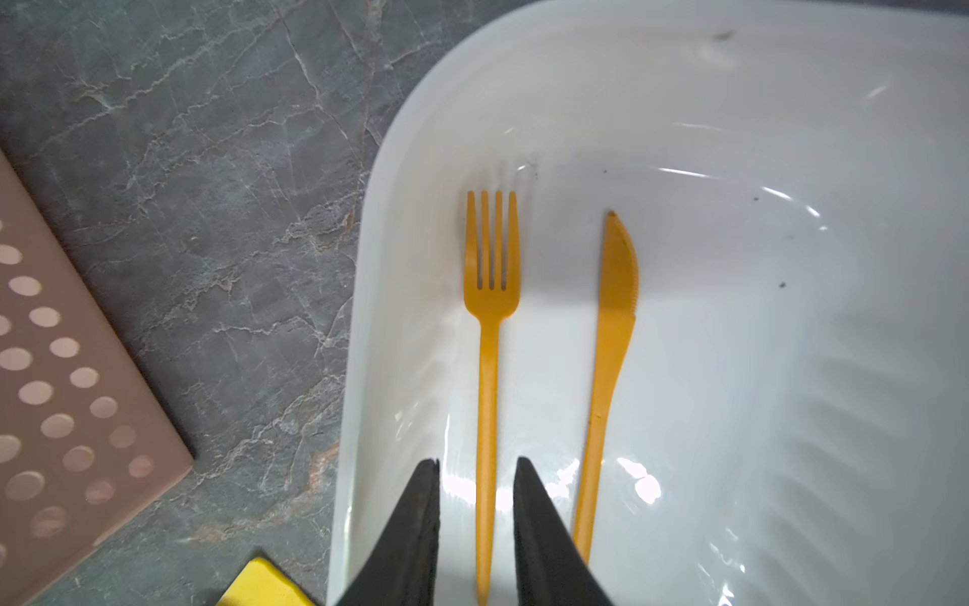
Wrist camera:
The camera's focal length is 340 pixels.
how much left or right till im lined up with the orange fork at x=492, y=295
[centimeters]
right 0.8

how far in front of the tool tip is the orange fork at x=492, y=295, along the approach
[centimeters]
6.0

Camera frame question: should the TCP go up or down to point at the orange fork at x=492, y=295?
up

